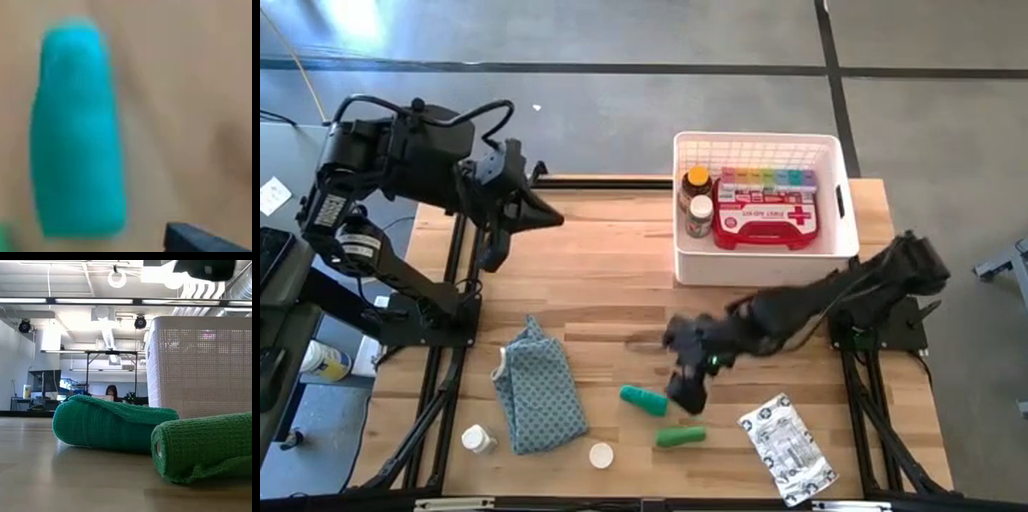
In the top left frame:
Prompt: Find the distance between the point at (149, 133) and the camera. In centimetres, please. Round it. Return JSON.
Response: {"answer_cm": 30}

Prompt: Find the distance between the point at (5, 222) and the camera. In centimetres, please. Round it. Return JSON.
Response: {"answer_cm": 31}

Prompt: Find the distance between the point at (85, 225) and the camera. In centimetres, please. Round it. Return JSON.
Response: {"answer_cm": 27}

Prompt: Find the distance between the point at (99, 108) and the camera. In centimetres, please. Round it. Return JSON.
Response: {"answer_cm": 27}

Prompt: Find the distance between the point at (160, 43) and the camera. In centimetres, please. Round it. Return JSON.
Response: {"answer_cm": 30}

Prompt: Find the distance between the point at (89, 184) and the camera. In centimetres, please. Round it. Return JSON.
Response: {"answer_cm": 27}

